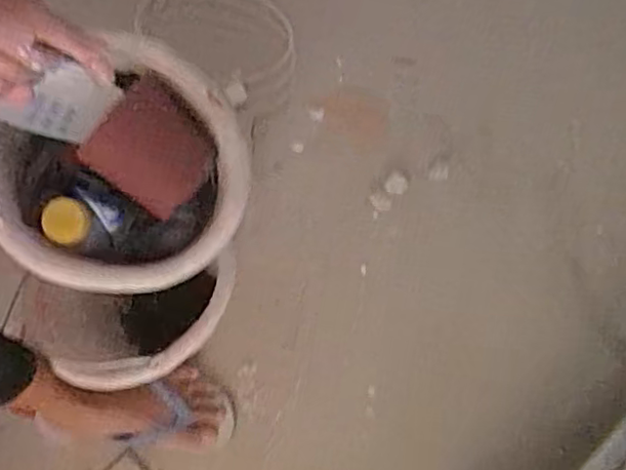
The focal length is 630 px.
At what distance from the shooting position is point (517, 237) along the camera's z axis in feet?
3.085

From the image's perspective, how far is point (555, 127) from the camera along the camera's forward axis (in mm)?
983

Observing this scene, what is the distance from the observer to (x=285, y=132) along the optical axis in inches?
39.68

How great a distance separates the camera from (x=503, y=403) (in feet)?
2.711

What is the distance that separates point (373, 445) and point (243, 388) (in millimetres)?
197

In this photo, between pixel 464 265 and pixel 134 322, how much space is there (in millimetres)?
490

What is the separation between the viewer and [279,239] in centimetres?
98.0

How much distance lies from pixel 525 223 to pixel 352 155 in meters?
0.285

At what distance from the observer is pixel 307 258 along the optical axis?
0.971m

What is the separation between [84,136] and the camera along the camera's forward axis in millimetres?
639

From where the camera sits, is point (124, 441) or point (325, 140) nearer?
point (124, 441)

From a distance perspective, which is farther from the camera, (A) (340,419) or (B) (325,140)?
(B) (325,140)

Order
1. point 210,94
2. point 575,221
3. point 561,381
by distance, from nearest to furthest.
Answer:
point 210,94 < point 561,381 < point 575,221

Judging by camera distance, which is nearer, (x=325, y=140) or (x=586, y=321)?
(x=586, y=321)

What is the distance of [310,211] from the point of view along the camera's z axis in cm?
99.1

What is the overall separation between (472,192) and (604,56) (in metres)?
0.335

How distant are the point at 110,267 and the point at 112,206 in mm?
66

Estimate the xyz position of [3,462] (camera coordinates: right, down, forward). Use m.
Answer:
(-0.414, 0.304, 0.864)

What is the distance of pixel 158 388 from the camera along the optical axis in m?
0.843

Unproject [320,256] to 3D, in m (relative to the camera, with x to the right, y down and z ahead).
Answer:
(0.011, 0.032, 0.972)

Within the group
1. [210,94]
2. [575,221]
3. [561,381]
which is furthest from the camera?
[575,221]

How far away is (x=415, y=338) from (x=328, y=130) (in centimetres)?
35.5

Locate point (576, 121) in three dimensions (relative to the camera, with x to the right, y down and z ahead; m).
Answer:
(0.413, -0.177, 0.979)
